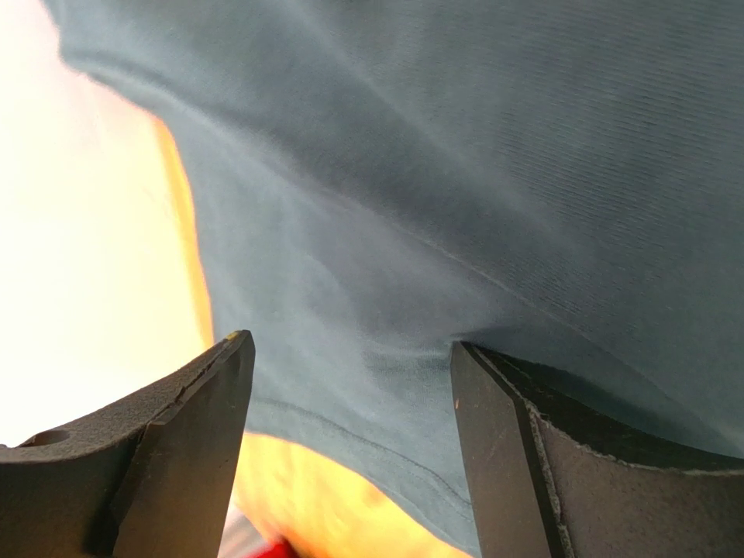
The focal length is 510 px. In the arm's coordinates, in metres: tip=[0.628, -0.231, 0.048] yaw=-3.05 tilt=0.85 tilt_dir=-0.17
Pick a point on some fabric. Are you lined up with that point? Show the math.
Fabric: at (525, 177)
Going straight down, the gripper lands at: (407, 312)
Offset right in the image ≈ 0.030 m
Offset up in the image ≈ 0.060 m
Image right, in the arm's axes = (cos(yaw), sin(yaw)) = (cos(-3.05), sin(-3.05)) = (-0.996, -0.091)
Image up, in the arm's axes = (-sin(yaw), cos(yaw)) = (0.091, -0.996)
Move = offset right × image right + offset up × image up = 0.030 × (-0.996, -0.091) + 0.060 × (0.091, -0.996) = (-0.024, -0.062) m
New position = tip + move = (0.628, -0.231) + (-0.024, -0.062) = (0.604, -0.293) m
Length of the move = √((-0.024)² + (-0.062)²) = 0.066 m
Lined up (within 0.02 m)? 0.066 ≥ 0.02, so no
